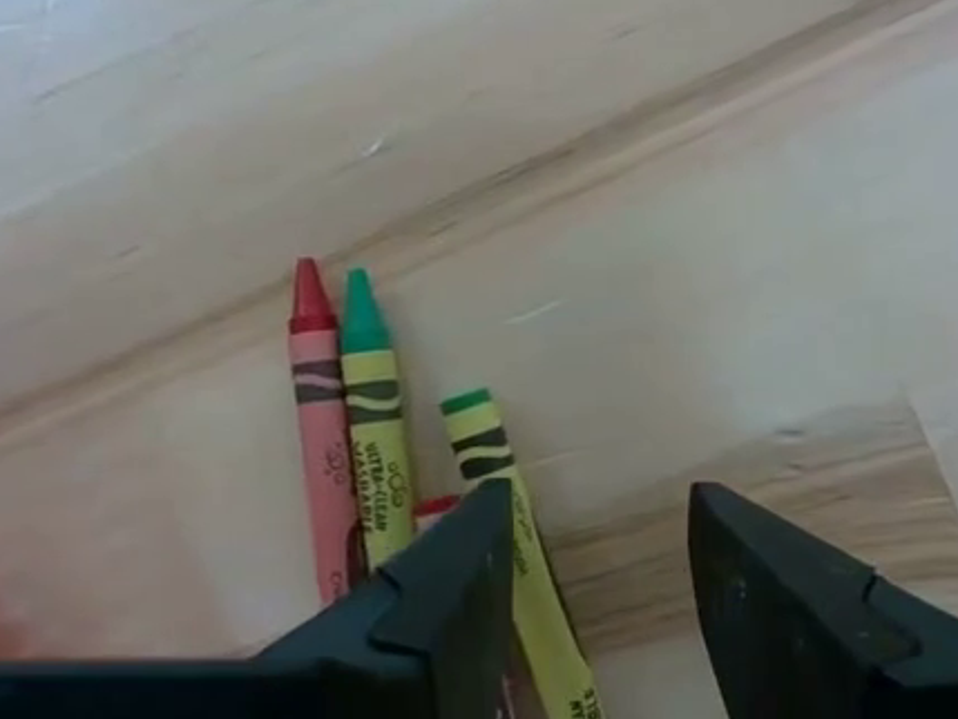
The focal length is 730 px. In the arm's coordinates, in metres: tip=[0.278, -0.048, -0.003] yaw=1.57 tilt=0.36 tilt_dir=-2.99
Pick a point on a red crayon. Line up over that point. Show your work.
Red crayon: at (311, 324)
Spot straight below the gripper: (603, 503)
Error right in the picture ≈ -0.046 m
Error up in the picture ≈ 0.029 m
Picture right, in the arm's axes = (cos(yaw), sin(yaw)) = (cos(1.57), sin(1.57)) = (0.001, 1.000)
Picture up, in the arm's axes = (-sin(yaw), cos(yaw)) = (-1.000, 0.001)
Move = error right × picture right + error up × picture up = -0.046 × (0.001, 1.000) + 0.029 × (-1.000, 0.001) = (-0.029, -0.046) m
Goal = tip + move = (0.278, -0.048) + (-0.029, -0.046) = (0.249, -0.094) m
Distance to move = √((-0.029)² + (-0.046)²) = 0.054 m
Already lined up (within 0.02 m)? 0.054 ≥ 0.02, so no
